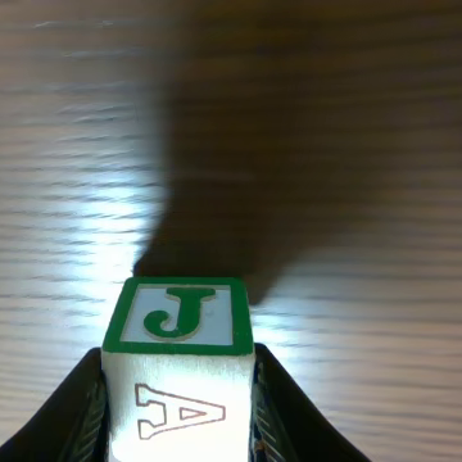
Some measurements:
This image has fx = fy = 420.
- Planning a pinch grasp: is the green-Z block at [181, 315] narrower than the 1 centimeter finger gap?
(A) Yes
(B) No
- B
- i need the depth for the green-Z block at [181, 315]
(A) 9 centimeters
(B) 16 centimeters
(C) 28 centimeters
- A
